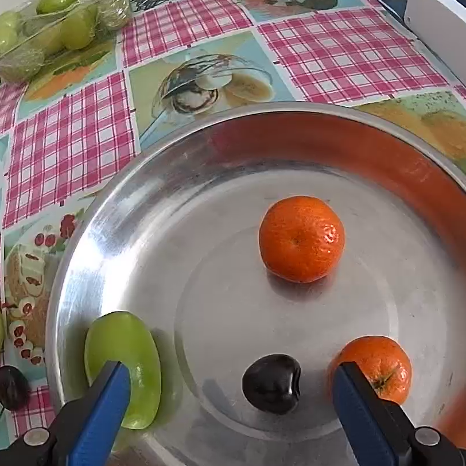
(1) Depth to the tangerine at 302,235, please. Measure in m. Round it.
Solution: 0.15 m.
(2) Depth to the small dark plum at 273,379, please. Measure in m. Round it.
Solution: 0.14 m.
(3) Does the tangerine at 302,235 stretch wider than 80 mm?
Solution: No.
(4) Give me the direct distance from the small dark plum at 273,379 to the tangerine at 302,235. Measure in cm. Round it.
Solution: 6 cm.
